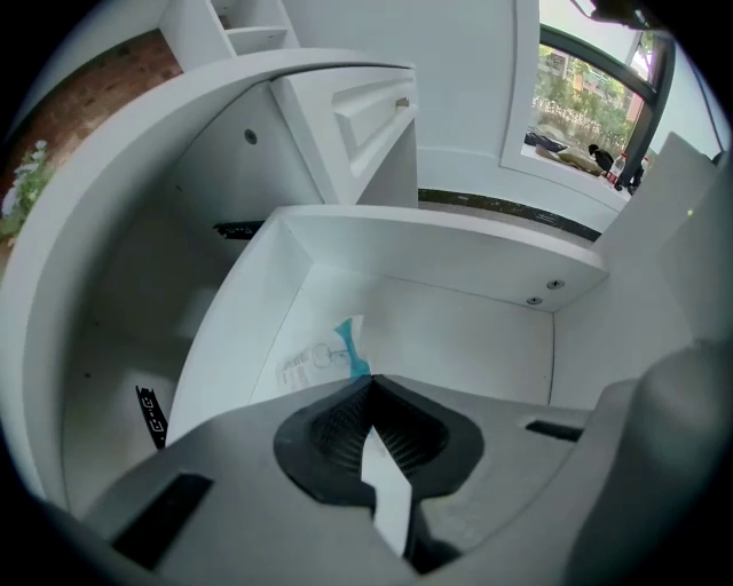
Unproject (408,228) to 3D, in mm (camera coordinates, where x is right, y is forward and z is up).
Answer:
(30, 120, 46)

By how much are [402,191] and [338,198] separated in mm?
716

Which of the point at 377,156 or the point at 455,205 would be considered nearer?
the point at 377,156

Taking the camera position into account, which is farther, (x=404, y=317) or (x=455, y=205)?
(x=455, y=205)

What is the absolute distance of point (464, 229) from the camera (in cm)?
10.4

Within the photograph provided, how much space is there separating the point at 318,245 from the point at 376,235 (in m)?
0.071

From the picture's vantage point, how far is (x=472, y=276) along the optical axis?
13.9 cm

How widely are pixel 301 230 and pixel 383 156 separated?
0.203 meters

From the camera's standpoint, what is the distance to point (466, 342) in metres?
0.145

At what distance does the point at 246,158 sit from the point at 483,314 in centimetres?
27.8

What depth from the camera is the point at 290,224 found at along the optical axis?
0.159 metres

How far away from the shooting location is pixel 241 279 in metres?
0.129

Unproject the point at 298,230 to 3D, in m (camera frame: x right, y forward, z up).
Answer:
(-0.070, 0.164, 0.062)

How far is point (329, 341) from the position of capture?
0.548ft

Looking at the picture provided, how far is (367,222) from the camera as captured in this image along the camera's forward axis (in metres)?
0.130

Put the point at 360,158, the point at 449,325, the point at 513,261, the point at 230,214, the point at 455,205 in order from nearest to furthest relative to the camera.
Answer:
1. the point at 513,261
2. the point at 449,325
3. the point at 360,158
4. the point at 230,214
5. the point at 455,205

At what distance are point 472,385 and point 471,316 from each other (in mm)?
64

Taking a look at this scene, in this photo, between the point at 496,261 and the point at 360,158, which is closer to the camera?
the point at 496,261

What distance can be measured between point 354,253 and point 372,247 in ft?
0.080

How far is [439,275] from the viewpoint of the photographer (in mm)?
156

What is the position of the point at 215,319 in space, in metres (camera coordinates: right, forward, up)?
(-0.121, 0.112, -0.023)

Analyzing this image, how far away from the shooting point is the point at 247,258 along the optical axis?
13.3cm

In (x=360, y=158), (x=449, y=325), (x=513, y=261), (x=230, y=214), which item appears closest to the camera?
(x=513, y=261)
